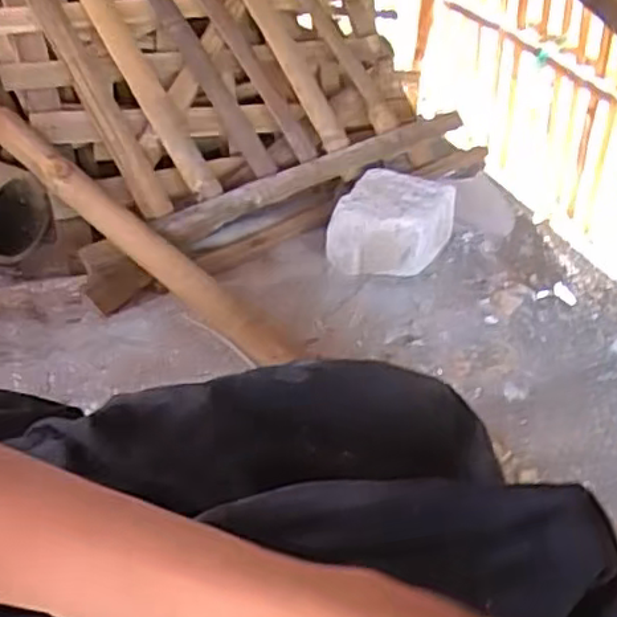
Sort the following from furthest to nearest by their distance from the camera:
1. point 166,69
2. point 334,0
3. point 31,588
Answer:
point 334,0
point 166,69
point 31,588

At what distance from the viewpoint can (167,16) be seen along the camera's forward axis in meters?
1.014

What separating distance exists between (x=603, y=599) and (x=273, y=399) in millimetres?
256

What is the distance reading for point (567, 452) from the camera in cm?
71.1

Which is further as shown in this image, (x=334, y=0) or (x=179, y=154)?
(x=334, y=0)

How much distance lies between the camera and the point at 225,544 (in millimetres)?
393

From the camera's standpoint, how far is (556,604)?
45.9 cm

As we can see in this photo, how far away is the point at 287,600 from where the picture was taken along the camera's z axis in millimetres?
356

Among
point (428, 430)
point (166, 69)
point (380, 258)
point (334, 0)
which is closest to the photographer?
point (428, 430)

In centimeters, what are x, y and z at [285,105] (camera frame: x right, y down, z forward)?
(-3.0, -27.5, 105.0)

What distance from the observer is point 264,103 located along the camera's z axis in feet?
3.361

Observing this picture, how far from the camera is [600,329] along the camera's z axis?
0.838 meters

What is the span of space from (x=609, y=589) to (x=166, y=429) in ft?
0.999

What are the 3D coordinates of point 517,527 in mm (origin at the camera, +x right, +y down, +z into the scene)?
(136, 143, 492)

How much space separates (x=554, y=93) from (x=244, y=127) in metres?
1.261

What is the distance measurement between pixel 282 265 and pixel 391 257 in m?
0.129

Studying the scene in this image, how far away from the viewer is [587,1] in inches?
67.52

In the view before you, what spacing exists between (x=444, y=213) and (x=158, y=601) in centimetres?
61.1

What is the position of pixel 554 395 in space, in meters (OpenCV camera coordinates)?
(0.251, 0.089, 0.767)

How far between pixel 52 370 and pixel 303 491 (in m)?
0.382

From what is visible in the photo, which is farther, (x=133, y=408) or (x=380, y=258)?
(x=380, y=258)

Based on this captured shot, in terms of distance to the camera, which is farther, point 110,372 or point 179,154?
point 179,154

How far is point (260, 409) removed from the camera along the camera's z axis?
1.797ft
